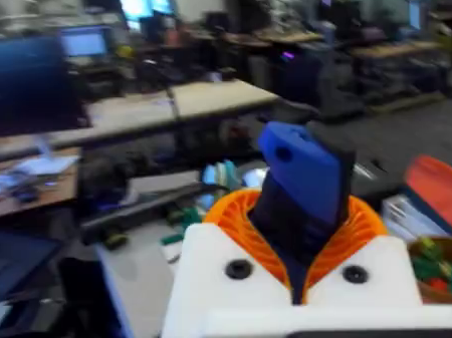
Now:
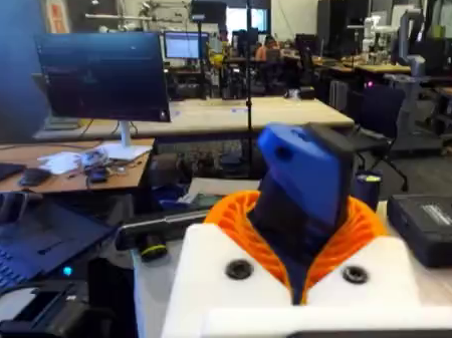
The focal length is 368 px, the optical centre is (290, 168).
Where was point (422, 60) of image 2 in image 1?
[332, 25]
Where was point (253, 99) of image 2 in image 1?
[175, 89]
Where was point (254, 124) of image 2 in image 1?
[183, 115]
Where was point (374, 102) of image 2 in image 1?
[294, 74]
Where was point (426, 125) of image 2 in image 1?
[347, 89]
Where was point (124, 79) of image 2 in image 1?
[31, 91]
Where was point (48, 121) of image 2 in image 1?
out of view
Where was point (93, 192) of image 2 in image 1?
[27, 211]
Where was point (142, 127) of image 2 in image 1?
[61, 137]
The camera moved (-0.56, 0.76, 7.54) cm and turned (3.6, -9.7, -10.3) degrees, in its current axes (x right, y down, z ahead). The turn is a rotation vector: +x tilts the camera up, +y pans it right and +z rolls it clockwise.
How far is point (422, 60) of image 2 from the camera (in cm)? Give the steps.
Match in image 1: (332, 25)
Lens distortion: small
Without the rotation = (332, 25) rotated by (-3.6, 9.7, 10.3) degrees = (419, 61)
Shift in x = 419 − 422 = -3 px, too small to triangulate
Depth by eye ≈ 424.0 cm
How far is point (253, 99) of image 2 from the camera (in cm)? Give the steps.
Match in image 1: (175, 89)
Lens distortion: small
Without the rotation = (175, 89) rotated by (-3.6, 9.7, 10.3) degrees = (254, 102)
Shift in y = 102 − 99 = 3 px, too small to triangulate
Depth by eye ≈ 287.3 cm
